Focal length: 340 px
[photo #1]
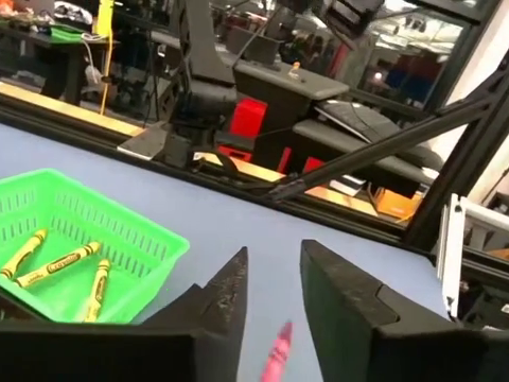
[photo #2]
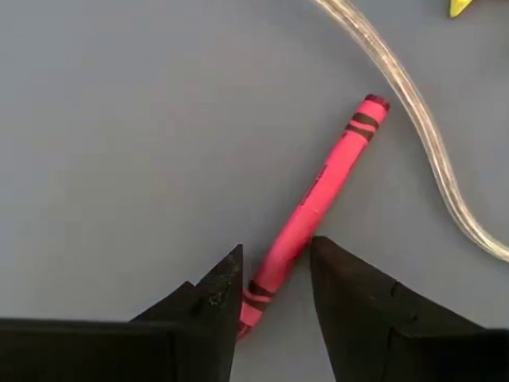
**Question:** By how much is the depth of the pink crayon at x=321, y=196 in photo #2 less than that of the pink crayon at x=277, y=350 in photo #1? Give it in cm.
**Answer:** 16.6 centimeters.

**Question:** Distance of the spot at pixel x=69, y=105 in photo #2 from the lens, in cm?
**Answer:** 11.0 centimeters.

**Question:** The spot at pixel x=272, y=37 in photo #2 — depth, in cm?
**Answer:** 11.4 centimeters.

